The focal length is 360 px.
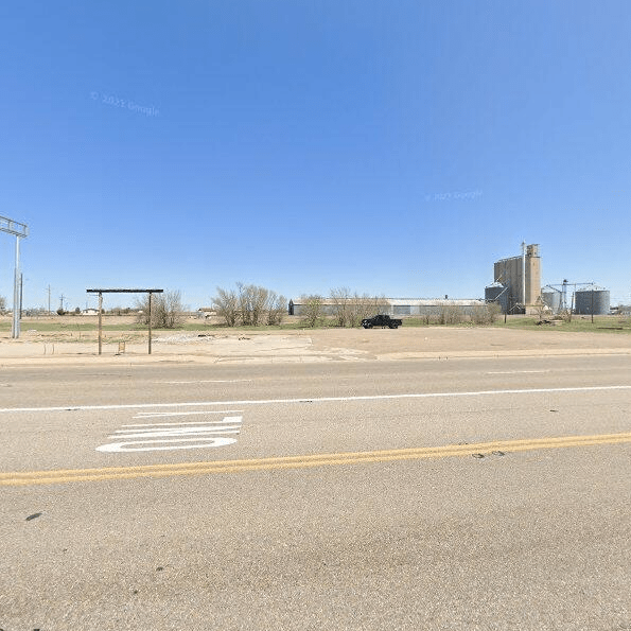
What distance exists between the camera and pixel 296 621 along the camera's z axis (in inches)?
80.7

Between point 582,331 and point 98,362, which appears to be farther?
point 582,331

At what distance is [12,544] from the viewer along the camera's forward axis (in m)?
2.79

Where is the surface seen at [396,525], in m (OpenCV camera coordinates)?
(0.68, 1.77, 2.99)

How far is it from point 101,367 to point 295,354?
25.6ft

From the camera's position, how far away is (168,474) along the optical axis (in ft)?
13.1

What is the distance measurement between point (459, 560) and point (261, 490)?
6.25 ft

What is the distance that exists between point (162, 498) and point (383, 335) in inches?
1060

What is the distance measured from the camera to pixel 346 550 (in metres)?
2.68

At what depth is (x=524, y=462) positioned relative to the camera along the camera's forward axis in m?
4.22

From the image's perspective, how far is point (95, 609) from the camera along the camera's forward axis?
7.10 feet

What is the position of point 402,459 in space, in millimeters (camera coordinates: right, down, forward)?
(1063, 1768, 4346)

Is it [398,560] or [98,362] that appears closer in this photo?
[398,560]

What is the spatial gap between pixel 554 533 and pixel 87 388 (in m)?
9.68

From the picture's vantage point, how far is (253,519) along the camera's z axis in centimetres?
311

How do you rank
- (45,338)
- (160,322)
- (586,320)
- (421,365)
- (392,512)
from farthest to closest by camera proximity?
(586,320) > (160,322) > (45,338) > (421,365) > (392,512)

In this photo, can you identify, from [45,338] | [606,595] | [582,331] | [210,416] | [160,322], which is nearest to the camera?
[606,595]

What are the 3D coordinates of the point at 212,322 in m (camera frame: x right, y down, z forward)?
(-15.88, 1.26, 55.53)

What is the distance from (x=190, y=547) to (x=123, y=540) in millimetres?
557

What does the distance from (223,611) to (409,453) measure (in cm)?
298

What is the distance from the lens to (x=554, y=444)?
15.7ft

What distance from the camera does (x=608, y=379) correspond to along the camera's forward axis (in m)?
9.92
